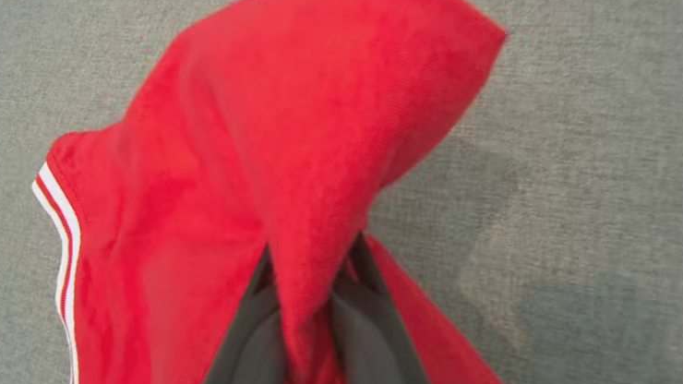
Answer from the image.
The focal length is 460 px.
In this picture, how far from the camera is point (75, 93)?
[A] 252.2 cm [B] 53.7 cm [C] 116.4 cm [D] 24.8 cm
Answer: [D]
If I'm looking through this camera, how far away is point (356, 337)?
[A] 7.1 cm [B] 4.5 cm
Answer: [A]
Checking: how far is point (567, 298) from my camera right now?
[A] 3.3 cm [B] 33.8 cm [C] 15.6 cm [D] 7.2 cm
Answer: [C]
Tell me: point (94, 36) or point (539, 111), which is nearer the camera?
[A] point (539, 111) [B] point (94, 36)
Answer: [A]
